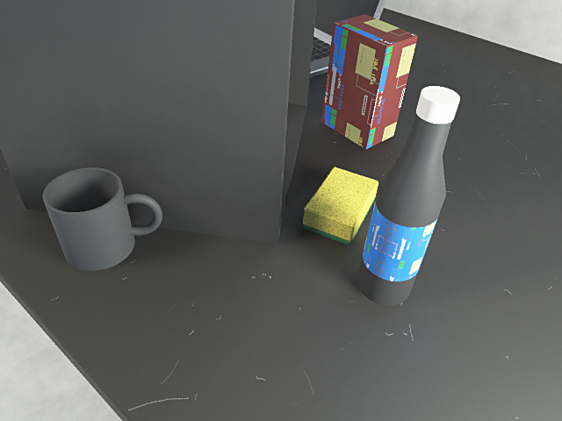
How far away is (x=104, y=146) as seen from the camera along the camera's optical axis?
497 millimetres

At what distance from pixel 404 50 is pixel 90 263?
0.485m

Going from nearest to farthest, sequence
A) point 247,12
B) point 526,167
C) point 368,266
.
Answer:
point 247,12 < point 368,266 < point 526,167

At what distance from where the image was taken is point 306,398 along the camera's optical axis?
0.413 meters

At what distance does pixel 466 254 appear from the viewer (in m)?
0.556

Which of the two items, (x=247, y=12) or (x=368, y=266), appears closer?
(x=247, y=12)

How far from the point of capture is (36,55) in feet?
1.437

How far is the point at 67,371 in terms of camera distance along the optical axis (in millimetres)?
1101

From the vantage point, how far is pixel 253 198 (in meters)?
0.514

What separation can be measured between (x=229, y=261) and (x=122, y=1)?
0.924 ft

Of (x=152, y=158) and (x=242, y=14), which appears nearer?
(x=242, y=14)

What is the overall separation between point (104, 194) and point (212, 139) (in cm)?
15.5

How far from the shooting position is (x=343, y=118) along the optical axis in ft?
2.378

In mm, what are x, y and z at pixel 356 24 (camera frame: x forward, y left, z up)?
(658, -107, 264)

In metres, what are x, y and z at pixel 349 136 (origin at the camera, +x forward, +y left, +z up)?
(0.732, -0.107, 0.117)

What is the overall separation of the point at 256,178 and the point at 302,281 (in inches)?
4.89

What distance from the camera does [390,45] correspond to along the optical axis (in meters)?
0.611

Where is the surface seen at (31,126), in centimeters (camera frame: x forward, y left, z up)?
(49.4, 26.3, 8.8)

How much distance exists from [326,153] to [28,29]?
414 millimetres

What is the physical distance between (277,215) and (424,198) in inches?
7.11

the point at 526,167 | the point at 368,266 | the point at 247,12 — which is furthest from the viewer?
the point at 526,167

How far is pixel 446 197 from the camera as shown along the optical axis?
0.636 metres
